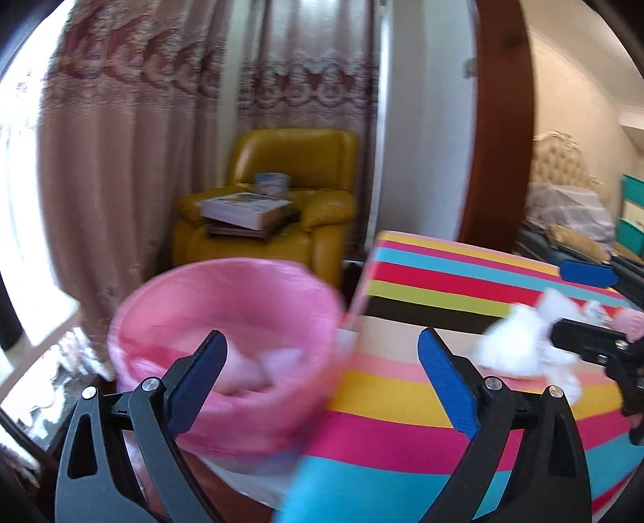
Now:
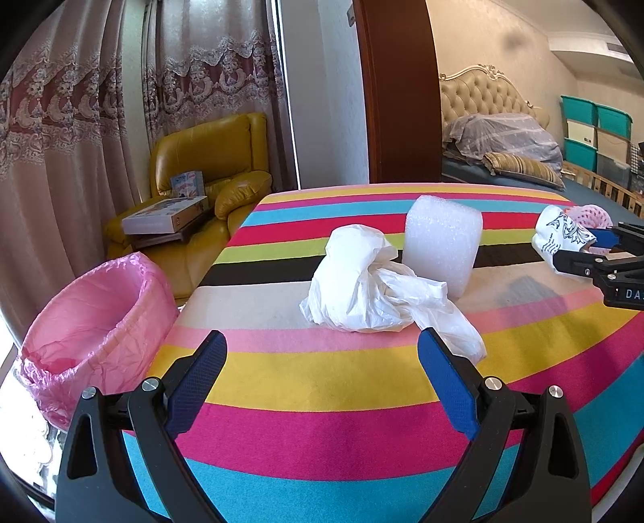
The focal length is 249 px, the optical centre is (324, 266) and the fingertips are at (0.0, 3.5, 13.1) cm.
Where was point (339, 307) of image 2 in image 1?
[512, 361]
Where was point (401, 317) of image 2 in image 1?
[543, 371]
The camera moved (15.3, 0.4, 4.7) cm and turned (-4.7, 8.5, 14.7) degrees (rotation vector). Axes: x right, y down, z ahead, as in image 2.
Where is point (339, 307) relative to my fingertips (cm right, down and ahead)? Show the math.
In image 1: (512, 361)
Lens distortion: too large to triangulate
Depth by eye ≈ 14.3 cm
Right of the camera = (x − centre x) × depth ÷ focal length = (339 − 324) × 14.3 ÷ 249 = 0.9 cm
Down from the camera = (y − centre y) × depth ÷ focal length = (307 − 266) × 14.3 ÷ 249 = 2.4 cm
From the fingertips = (right, down, depth) − fingertips = (0.9, 2.4, 14.3) − (0.0, 3.5, 13.1) = (0.9, -1.1, 1.2) cm
Between the fingers? maybe
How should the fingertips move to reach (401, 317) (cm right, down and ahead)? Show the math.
In image 1: (543, 371)
Lens distortion: too large to triangulate
Depth by eye ≈ 13.7 cm
Right of the camera ≈ 4.5 cm
Down from the camera ≈ 3.0 cm
From the fingertips = (right, down, depth) − fingertips = (4.5, 3.0, 13.7) − (0.0, 3.5, 13.1) = (4.5, -0.5, 0.6) cm
Between the fingers? maybe
